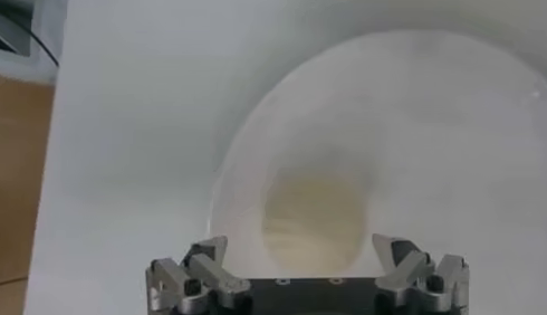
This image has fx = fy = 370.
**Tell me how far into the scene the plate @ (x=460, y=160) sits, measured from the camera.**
287 millimeters

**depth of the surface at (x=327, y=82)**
267 millimeters

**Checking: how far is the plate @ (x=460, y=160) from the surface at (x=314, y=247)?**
135 millimeters

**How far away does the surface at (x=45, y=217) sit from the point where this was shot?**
279 millimeters

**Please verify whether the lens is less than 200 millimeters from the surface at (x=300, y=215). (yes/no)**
no

